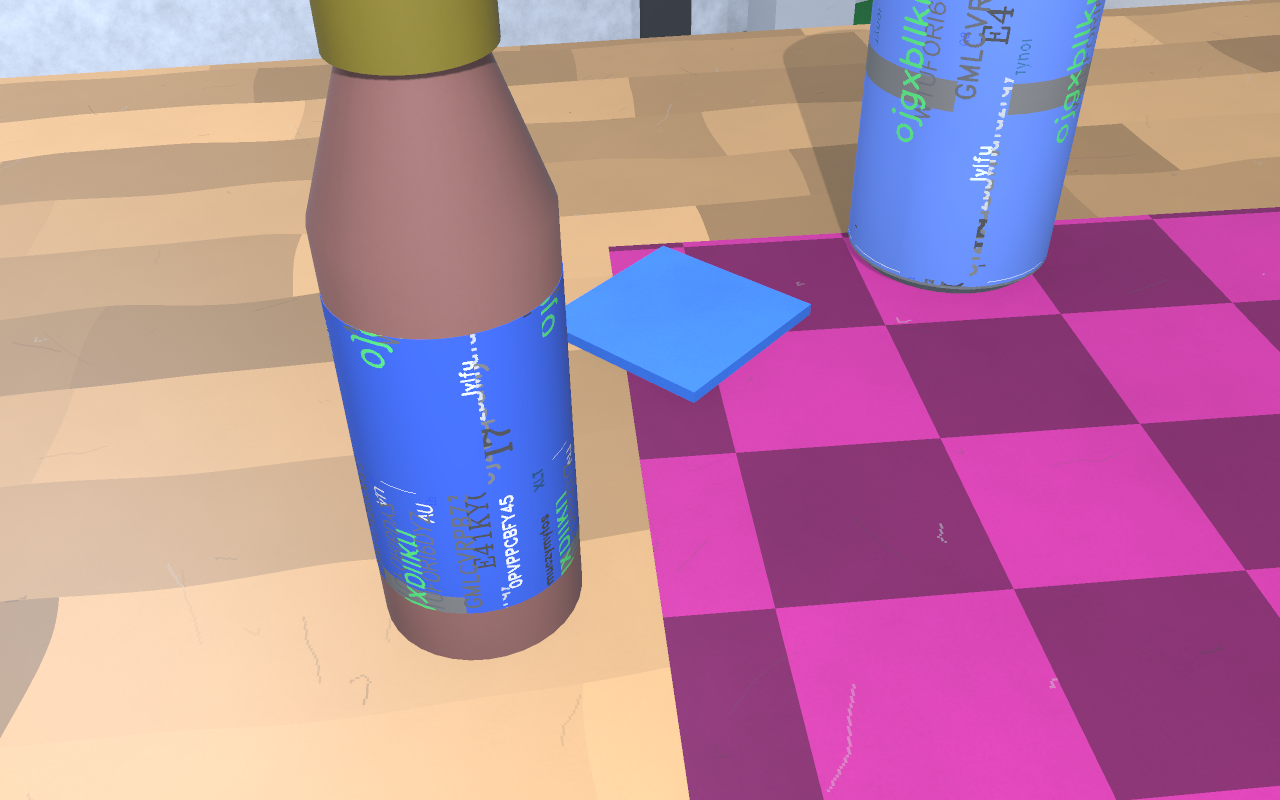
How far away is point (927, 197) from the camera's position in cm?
34.6

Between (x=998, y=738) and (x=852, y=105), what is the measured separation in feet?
1.066

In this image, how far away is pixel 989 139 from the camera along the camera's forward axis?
0.331m

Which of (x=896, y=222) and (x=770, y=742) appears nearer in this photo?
(x=770, y=742)

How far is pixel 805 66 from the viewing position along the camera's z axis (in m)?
0.527

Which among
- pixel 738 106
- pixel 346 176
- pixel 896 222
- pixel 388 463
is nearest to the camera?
pixel 346 176

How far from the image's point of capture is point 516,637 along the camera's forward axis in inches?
9.78

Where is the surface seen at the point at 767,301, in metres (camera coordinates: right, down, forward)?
(0.040, -0.031, 0.358)

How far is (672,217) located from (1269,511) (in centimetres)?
21.5

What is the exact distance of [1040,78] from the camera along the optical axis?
32.1cm

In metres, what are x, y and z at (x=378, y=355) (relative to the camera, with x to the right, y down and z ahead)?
(-0.047, -0.008, 0.203)

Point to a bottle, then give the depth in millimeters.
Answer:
(446, 324), 197 millimeters

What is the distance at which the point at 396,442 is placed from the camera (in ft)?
0.704

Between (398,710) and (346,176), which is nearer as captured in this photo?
(346,176)

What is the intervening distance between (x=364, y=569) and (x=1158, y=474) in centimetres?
20.2

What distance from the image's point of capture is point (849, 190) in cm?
42.6

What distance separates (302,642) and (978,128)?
23.0cm

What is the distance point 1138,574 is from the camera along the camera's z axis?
26.7cm
